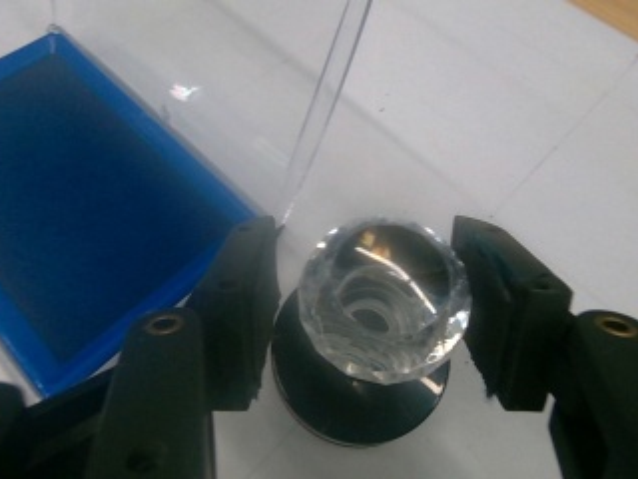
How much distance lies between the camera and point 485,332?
8.6cm

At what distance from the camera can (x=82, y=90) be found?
0.573 ft

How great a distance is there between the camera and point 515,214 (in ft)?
0.579

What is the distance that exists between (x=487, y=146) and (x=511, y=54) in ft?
0.215

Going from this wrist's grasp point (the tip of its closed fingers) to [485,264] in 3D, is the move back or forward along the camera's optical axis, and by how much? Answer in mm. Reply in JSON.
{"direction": "back", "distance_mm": 26}

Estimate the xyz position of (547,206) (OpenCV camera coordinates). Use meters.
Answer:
(0.096, -0.014, 0.179)

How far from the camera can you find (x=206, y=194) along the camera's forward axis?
15.5 centimetres

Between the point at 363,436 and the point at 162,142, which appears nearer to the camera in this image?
the point at 363,436

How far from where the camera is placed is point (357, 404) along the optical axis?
12.7cm

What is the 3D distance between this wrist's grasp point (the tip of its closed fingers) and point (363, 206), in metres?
0.066

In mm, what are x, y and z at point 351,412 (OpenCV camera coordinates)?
(10, 50, 126)

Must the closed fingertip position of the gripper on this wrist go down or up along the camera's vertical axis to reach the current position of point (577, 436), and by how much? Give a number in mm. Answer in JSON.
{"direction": "down", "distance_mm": 23}

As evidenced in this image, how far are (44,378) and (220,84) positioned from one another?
0.138 meters

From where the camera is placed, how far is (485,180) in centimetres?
18.3

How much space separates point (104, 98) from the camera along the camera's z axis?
0.173m

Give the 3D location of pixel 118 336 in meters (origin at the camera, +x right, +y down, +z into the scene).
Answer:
(-0.060, 0.029, 0.131)

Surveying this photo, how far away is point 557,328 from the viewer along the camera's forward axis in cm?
7.3

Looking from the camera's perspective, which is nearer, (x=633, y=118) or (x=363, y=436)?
(x=363, y=436)

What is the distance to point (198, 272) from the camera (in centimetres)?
14.2

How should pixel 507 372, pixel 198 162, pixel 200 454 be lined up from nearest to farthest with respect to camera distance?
pixel 200 454, pixel 507 372, pixel 198 162

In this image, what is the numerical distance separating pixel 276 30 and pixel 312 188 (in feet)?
0.314

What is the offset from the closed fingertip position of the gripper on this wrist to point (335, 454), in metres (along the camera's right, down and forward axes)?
(-0.006, 0.060, 0.021)

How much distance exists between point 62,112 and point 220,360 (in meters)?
0.142

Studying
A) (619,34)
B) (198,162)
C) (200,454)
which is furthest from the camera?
(619,34)

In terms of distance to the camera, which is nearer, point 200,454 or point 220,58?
point 200,454

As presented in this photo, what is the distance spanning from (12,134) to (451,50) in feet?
0.653

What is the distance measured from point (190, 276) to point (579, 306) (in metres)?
0.141
